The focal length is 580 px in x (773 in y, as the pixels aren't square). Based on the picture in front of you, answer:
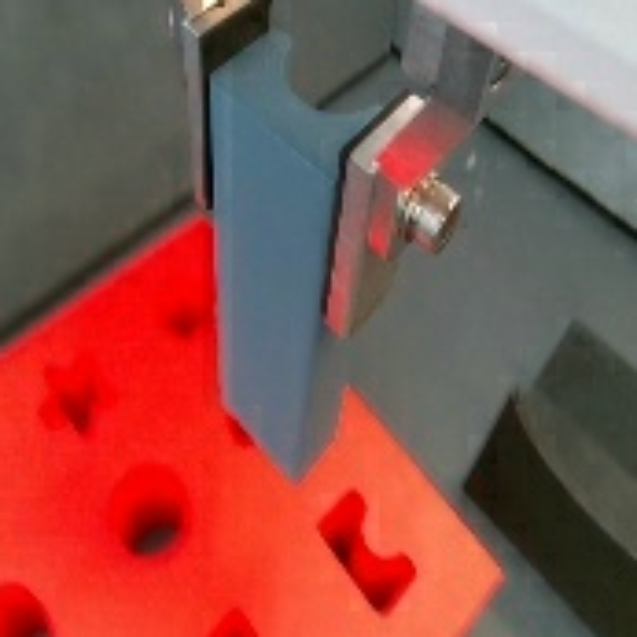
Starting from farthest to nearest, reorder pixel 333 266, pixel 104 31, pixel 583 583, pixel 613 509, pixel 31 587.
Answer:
pixel 104 31, pixel 613 509, pixel 583 583, pixel 31 587, pixel 333 266

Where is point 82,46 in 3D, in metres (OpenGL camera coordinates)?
(-0.158, 0.138, -0.375)

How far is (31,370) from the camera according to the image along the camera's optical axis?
286mm

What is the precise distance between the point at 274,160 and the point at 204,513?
0.563 ft

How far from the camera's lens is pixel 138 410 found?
0.929 feet

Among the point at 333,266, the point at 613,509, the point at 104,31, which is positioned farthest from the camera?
the point at 104,31

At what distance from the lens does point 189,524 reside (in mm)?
258

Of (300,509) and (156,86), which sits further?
(156,86)

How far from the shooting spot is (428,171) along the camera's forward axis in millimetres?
108

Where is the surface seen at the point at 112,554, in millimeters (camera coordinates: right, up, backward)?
(-92, -79, -246)

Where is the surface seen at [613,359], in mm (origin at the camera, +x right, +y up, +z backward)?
(173, -18, -362)

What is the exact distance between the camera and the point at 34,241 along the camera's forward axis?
1.182 feet

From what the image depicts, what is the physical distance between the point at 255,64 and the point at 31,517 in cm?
20.0

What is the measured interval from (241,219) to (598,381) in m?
0.294

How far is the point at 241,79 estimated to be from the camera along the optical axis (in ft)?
0.421

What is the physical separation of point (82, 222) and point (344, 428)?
0.213 metres

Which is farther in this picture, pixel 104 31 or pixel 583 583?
pixel 104 31

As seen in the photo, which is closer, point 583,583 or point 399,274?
point 583,583

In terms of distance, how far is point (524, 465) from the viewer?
11.85 inches

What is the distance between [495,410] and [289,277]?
10.69 inches

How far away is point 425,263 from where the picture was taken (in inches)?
17.06

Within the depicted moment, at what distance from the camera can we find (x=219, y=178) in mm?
141

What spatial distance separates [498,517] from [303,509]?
0.407 feet
